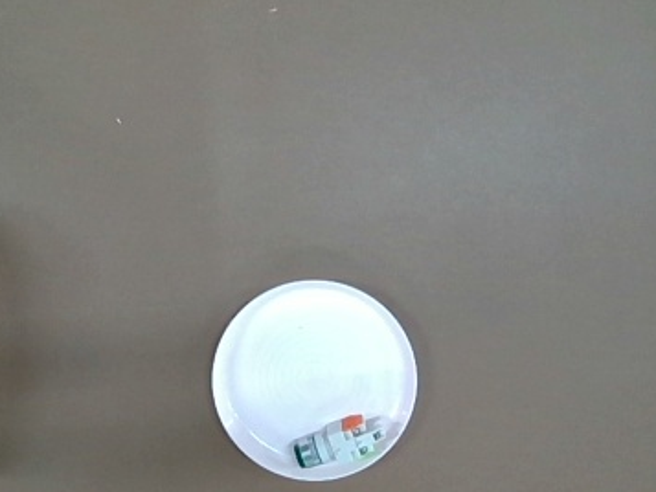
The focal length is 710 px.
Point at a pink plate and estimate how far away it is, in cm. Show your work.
Location: (302, 355)
Opposite edges: (212, 381), (418, 381)
Span in pixels = 418 - 212 = 206 px
Physical span ≈ 18.6 cm
Depth = focal length · physical span / span in pixels = 710 · 18.6 / 206 = 64.1 cm
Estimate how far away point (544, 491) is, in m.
0.667
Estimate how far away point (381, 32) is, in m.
0.618
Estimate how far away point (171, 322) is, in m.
0.656
